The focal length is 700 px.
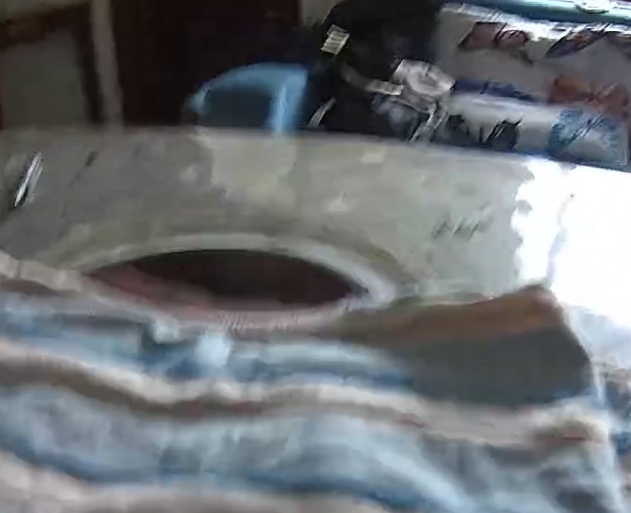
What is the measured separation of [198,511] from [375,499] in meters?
0.06

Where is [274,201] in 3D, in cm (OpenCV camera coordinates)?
(-2.8, -3.8, 48.3)

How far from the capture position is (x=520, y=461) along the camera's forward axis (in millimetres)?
201

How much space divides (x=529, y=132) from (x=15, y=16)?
2256 mm

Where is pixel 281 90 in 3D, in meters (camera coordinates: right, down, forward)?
(-0.081, -0.370, 1.531)

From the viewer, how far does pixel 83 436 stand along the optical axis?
0.832ft

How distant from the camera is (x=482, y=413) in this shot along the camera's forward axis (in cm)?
22.8

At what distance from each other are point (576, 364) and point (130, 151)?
511mm

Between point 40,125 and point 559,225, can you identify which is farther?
point 40,125

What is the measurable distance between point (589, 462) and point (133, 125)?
2.75 m

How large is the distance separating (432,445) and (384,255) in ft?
0.61

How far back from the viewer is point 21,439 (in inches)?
10.09

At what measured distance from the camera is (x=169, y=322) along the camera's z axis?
0.32 meters

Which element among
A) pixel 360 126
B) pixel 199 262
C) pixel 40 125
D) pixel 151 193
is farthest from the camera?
pixel 40 125

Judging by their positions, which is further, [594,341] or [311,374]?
[594,341]

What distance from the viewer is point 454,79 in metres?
1.81

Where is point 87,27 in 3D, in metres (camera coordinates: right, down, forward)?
(-0.915, -0.951, 2.622)

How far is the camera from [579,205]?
1.475 ft

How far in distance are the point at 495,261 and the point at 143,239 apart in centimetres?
21.9

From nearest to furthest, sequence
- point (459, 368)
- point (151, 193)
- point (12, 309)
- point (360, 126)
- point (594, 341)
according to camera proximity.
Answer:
1. point (459, 368)
2. point (594, 341)
3. point (12, 309)
4. point (151, 193)
5. point (360, 126)

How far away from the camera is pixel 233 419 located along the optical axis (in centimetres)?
24.7

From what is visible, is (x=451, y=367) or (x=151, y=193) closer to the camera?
(x=451, y=367)

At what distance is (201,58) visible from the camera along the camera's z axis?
262.8cm
